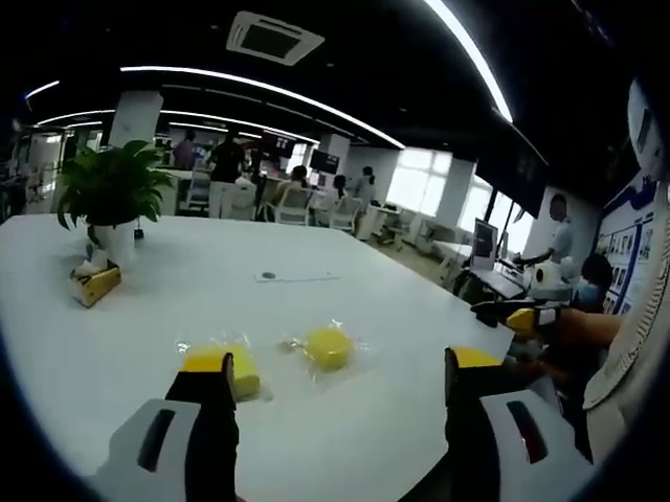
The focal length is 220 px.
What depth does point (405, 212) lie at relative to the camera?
512.5 centimetres

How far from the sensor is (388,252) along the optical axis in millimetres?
4416

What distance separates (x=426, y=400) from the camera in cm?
31.2

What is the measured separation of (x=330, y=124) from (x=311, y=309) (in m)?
6.29

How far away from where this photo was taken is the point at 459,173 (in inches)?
177.12

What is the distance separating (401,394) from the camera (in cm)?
32.1

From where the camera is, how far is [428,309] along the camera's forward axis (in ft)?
2.24

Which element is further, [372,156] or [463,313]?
[372,156]

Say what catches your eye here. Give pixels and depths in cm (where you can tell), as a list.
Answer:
- small yellow box (94, 283)
- white table (345, 408): 27.7 cm
- thin flat strip (297, 277): 66.3 cm
- round block (328, 347): 35.6 cm
- square block (244, 371): 25.2 cm

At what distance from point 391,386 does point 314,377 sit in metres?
0.14

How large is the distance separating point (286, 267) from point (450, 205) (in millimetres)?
4994

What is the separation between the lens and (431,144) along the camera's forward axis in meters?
4.84

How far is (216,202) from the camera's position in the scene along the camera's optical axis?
99.86 inches

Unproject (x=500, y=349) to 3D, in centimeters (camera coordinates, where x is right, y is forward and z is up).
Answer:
(50.2, 50.1, -30.7)

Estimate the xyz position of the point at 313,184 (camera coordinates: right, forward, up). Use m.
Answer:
(-0.468, 3.941, 1.219)

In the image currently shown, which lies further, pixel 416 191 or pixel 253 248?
pixel 416 191

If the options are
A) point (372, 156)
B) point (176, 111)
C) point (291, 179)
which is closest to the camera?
point (291, 179)

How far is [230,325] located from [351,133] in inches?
262.79
